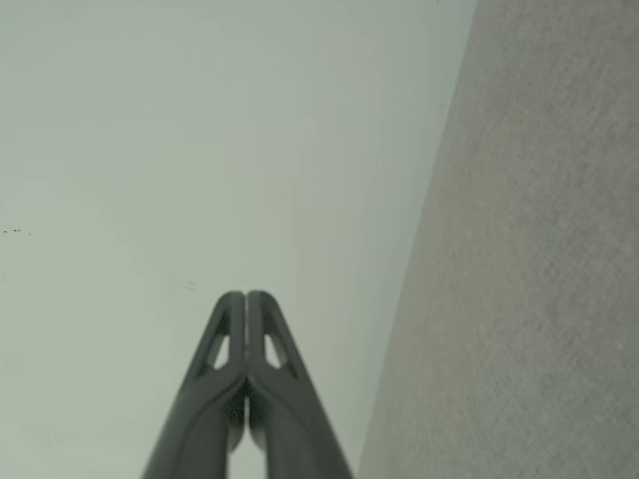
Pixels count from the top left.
Operator: Let me know the depth of pixel column 529, row 366. Reply in plain English.
Robot: The scene depth at pixel column 529, row 366 is 9.4 in.
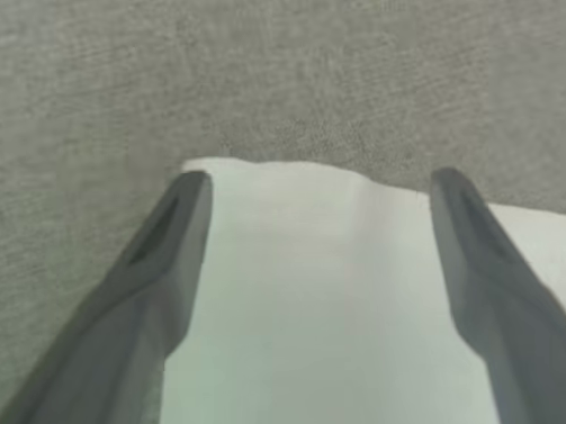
Operator: Let me know the depth of pixel column 104, row 46. Reply in plain English.
Robot: The scene depth at pixel column 104, row 46 is 6.0 in.
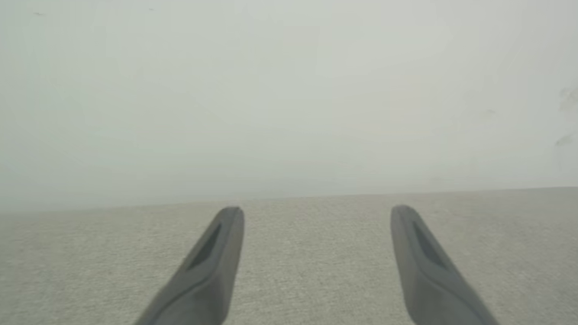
Operator: Let me know the depth of pixel column 181, row 117. Reply in plain English.
Robot: The scene depth at pixel column 181, row 117 is 20.5 in.
